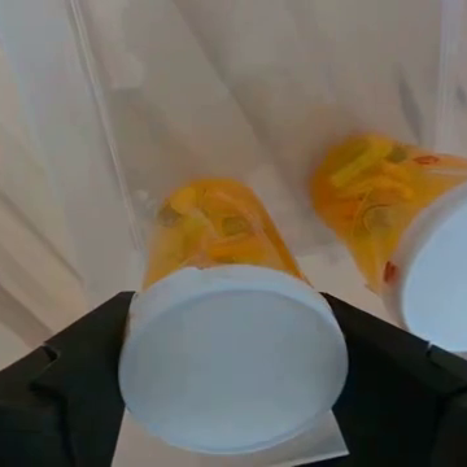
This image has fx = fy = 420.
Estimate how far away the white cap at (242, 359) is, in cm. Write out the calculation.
Real size ~ 4.2 cm
Endpoints: (121, 359), (347, 359)
Size in the image = 347 - 121 = 226 px
Depth = focal length * real size / size in the image = 420 * 4.2 / 226 = 7.8 cm
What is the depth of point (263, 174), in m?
0.16
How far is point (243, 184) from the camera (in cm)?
15.6
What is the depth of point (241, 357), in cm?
7.6
